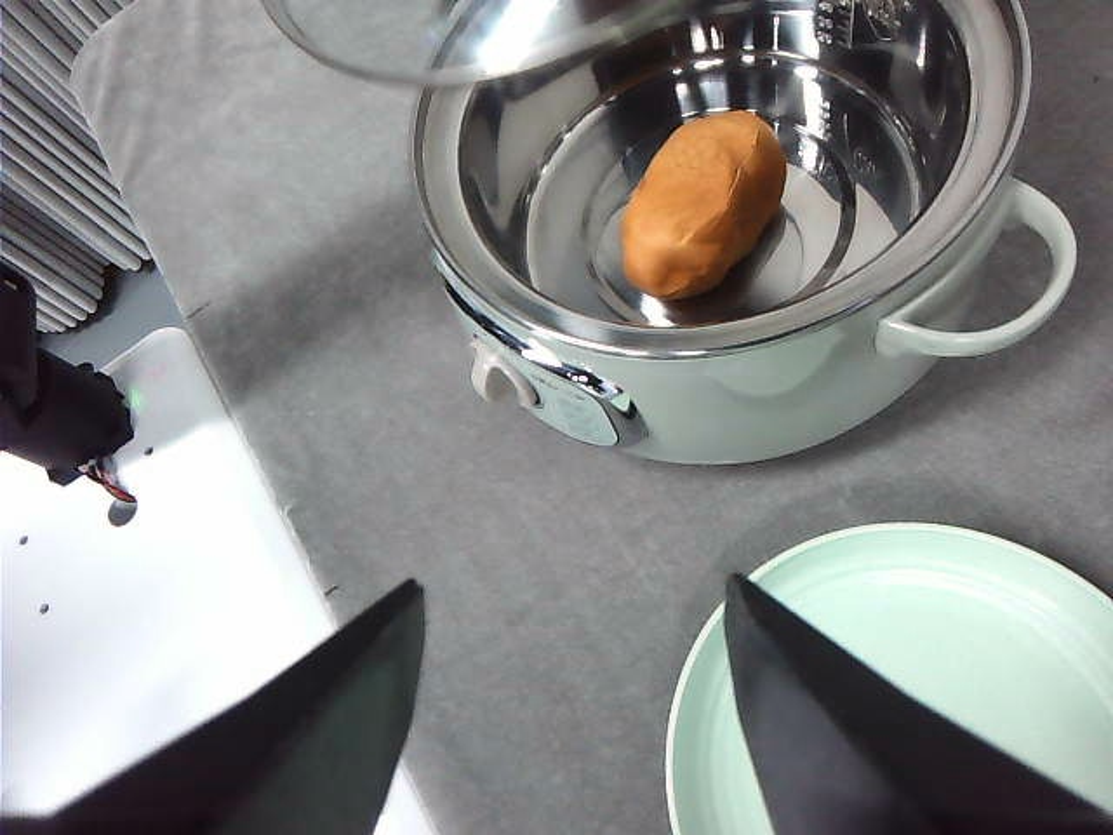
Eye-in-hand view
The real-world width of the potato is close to 0.059 metres.
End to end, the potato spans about 0.089 metres.
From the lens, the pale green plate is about 0.334 metres away.
